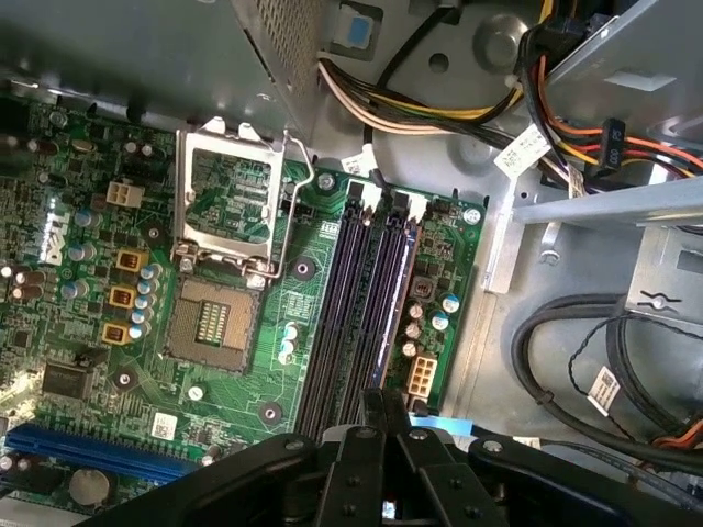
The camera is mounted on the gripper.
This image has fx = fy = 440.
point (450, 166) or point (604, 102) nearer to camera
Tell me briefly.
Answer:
Point (604, 102), it seems.
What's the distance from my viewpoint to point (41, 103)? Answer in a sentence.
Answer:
The camera is 206 mm from point (41, 103).
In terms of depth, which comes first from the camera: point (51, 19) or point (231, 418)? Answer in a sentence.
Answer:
It's point (51, 19).
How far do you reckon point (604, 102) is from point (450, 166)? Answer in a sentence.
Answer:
I'd say 71 mm.
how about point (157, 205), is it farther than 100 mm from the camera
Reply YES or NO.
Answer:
YES
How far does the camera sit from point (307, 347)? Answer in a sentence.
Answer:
Its depth is about 216 mm.
